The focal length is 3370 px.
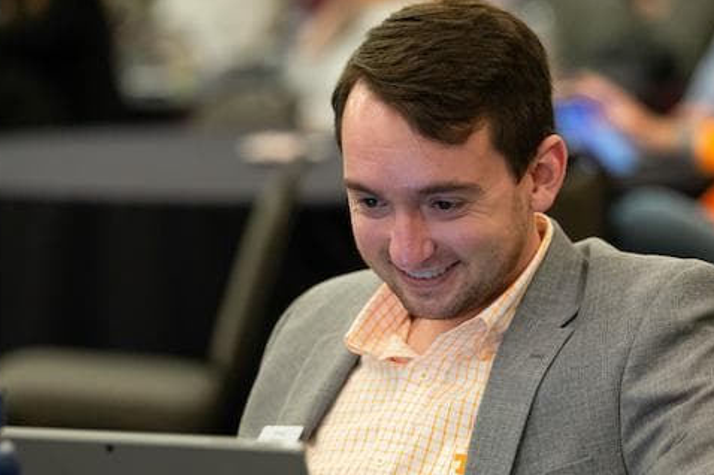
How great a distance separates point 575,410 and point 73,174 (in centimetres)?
573

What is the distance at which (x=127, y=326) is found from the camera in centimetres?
809

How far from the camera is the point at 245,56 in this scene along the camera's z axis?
16.0 metres

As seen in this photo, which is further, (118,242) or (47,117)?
(47,117)

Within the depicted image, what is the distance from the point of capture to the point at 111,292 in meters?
8.13

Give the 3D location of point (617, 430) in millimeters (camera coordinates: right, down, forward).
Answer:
(245, 182, 3160)

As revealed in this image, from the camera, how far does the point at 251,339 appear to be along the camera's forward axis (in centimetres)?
705

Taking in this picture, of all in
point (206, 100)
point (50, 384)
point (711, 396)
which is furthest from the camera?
point (206, 100)

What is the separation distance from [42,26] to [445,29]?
9.38 metres

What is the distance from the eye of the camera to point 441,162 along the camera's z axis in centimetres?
312

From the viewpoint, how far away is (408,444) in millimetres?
3330

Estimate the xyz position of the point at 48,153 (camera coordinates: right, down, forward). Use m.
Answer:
(-0.90, -0.25, 9.87)

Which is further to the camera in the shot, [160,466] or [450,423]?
[450,423]

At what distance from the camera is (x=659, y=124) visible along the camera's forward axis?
1088 centimetres

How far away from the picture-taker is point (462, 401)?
334 cm

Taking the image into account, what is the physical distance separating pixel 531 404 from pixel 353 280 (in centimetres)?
52

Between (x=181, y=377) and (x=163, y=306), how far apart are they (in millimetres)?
812

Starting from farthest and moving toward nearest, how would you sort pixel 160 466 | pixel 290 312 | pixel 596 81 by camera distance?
1. pixel 596 81
2. pixel 290 312
3. pixel 160 466

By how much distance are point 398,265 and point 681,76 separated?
40.5ft

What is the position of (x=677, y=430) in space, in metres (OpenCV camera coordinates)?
(0.29, 0.18, 3.05)

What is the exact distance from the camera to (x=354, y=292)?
365cm

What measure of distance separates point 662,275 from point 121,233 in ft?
16.2

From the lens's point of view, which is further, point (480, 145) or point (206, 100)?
point (206, 100)
